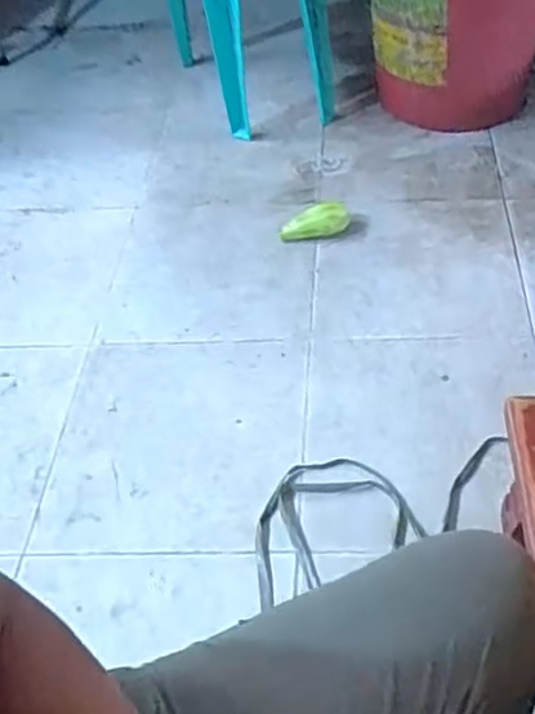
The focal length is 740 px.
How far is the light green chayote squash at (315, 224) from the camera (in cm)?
150.9
